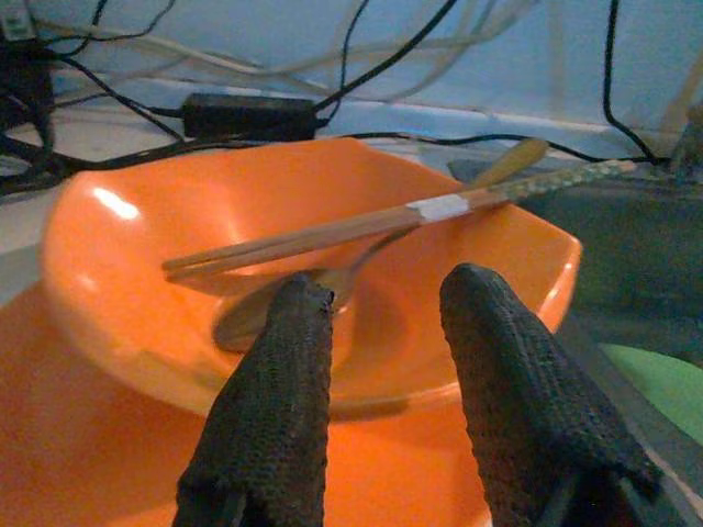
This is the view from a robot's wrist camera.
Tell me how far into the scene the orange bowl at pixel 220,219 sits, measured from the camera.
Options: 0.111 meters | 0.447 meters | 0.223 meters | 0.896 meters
0.223 meters
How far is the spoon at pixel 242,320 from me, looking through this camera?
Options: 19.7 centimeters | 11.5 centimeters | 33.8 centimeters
19.7 centimeters
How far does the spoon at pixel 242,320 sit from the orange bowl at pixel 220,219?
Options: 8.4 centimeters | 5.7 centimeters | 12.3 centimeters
5.7 centimeters
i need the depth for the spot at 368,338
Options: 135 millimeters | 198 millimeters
198 millimeters
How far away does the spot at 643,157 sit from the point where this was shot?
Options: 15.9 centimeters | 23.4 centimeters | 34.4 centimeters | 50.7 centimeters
50.7 centimeters
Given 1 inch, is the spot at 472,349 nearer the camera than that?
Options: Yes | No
No
